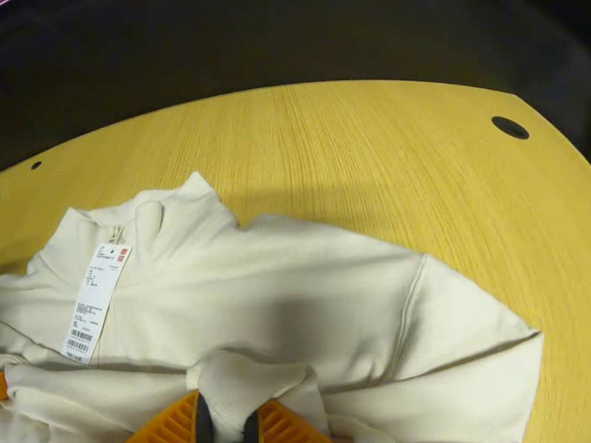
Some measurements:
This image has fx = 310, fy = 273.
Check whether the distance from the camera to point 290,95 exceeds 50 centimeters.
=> No
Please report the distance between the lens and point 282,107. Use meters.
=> 0.352 meters
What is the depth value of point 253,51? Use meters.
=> 0.334 meters
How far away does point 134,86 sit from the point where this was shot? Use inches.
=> 13.9 inches
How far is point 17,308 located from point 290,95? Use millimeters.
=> 429 millimeters
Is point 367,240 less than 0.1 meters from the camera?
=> No
